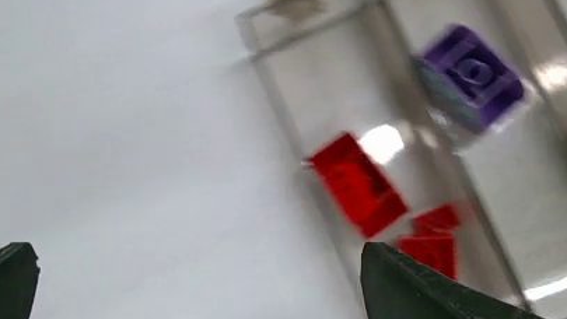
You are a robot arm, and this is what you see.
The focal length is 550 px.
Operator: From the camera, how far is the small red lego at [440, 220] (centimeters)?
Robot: 34 centimeters.
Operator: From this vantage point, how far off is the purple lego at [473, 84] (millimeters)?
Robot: 316 millimeters.
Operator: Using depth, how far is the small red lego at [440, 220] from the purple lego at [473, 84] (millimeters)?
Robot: 85 millimeters.
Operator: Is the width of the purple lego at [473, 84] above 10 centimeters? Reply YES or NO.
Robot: NO.
